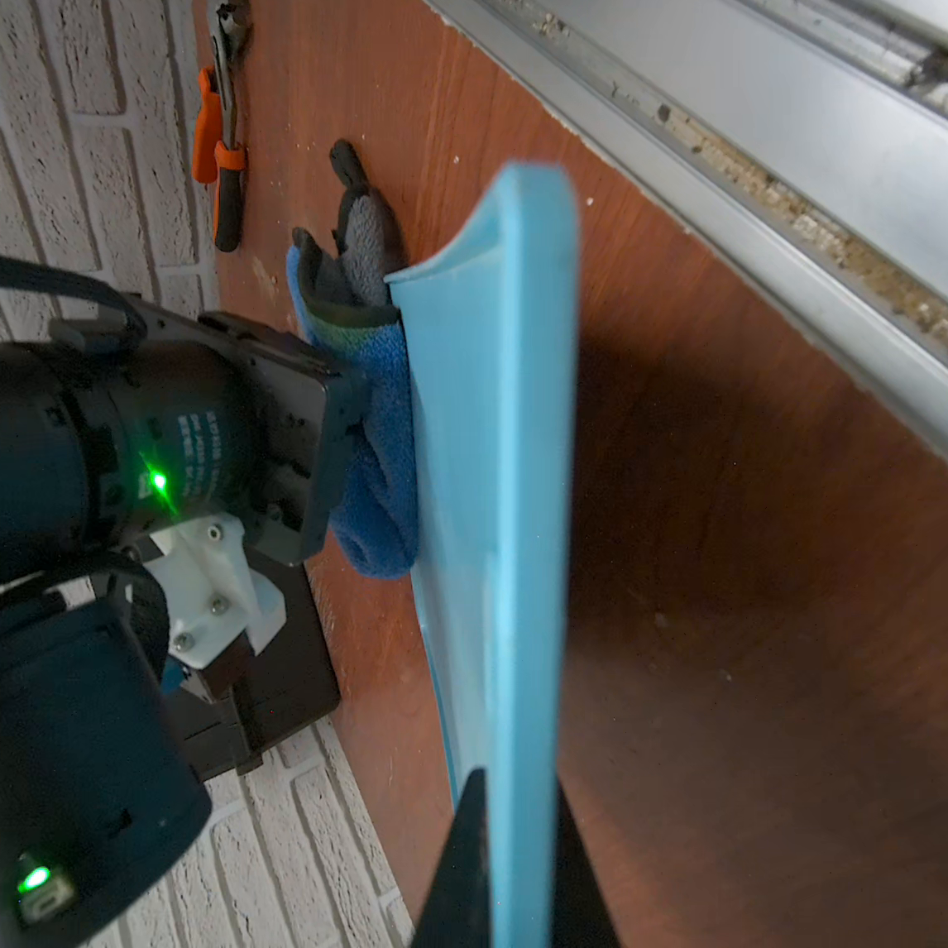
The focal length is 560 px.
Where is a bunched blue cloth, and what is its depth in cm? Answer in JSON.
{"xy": [380, 490], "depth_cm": 23.9}
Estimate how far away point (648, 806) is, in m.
0.22
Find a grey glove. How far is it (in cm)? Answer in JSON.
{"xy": [364, 223], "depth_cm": 26.2}
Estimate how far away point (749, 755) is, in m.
0.17
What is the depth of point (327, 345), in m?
0.22
